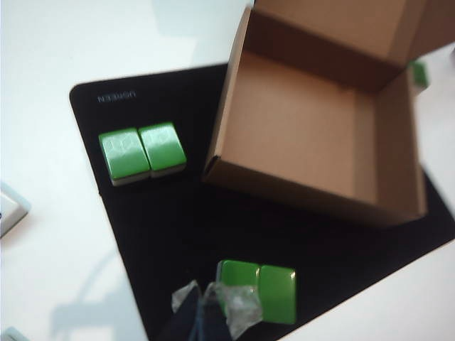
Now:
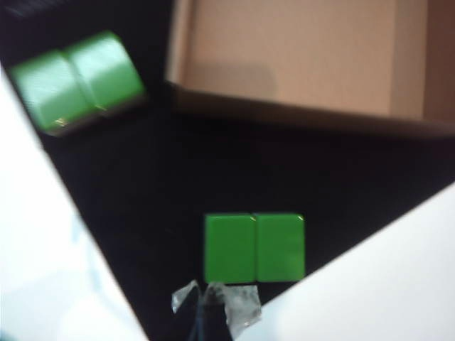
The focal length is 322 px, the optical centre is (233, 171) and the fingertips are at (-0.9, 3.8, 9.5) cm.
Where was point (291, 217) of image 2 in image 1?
[287, 270]
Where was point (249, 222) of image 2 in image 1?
[254, 269]
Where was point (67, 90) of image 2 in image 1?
[133, 154]
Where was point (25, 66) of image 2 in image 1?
[107, 134]
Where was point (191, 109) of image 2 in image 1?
[217, 179]
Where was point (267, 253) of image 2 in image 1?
[267, 297]
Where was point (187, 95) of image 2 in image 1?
[222, 165]
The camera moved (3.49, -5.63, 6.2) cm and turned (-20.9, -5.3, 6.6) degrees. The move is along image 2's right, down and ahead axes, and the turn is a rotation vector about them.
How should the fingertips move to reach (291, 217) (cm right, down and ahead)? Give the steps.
Same point in image 1: (287, 270)
Lens distortion: small
Without the rotation = (287, 270) rotated by (20.9, 5.3, -6.6) degrees = (320, 142)
Shift in y = 142 − 217 = -75 px
Pixels from centre = 142 − 171 = -29 px
Depth = (focal length × move down − pixels from centre × move ahead) / shift = (322 × (-5.63) − (-29) × 6.2) / (-75) = (-1812.86 − (-179.8)) / (-75) = -1633.06 / (-75) = 21.8 cm
Right of the camera = (x − centre x) × depth / focal length = (291 − 233) × 21.8 / 322 = 3.9 cm
Down from the camera = (y − centre y) × depth / focal length = (217 − 171) × 21.8 / 322 = 3.1 cm
From the fingertips = (right, down, depth) − fingertips = (3.9, 3.1, 21.8) − (-0.9, 3.8, 9.5) = (4.8, -0.7, 12.3) cm
Between the fingers? no
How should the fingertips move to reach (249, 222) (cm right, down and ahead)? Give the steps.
Same point in image 1: (254, 269)
Lens distortion: small
Without the rotation = (254, 269) rotated by (20.9, 5.3, -6.6) degrees = (287, 145)
Shift in y = 145 − 222 = -77 px
Pixels from centre = 145 − 171 = -26 px
Depth = (focal length × move down − pixels from centre × move ahead) / shift = (322 × (-5.63) − (-26) × 6.2) / (-77) = (-1812.86 − (-161.2)) / (-77) = -1651.66 / (-77) = 21.5 cm
Right of the camera = (x − centre x) × depth / focal length = (249 − 233) × 21.5 / 322 = 1.1 cm
Down from the camera = (y − centre y) × depth / focal length = (222 − 171) × 21.5 / 322 = 3.4 cm
From the fingertips = (right, down, depth) − fingertips = (1.1, 3.4, 21.5) − (-0.9, 3.8, 9.5) = (2.0, -0.4, 12.0) cm
Between the fingers? no
